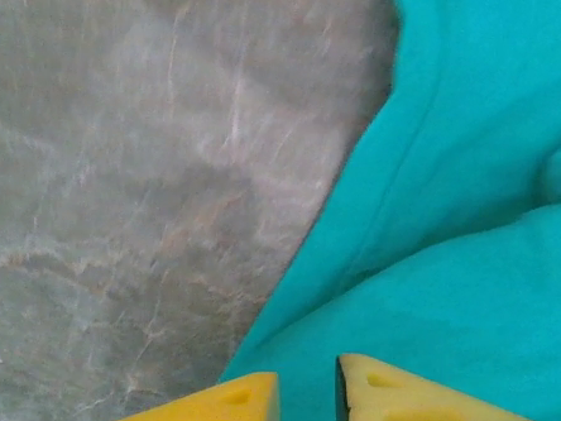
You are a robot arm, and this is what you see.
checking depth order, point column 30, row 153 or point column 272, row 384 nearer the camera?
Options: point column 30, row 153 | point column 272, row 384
point column 272, row 384
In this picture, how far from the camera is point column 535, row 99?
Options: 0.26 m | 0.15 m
0.15 m
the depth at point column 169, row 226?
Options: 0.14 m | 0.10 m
0.14 m
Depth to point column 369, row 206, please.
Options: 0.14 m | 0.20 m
0.14 m
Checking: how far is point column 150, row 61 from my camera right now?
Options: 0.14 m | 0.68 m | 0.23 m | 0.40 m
0.14 m
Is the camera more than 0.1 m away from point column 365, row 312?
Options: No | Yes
Yes
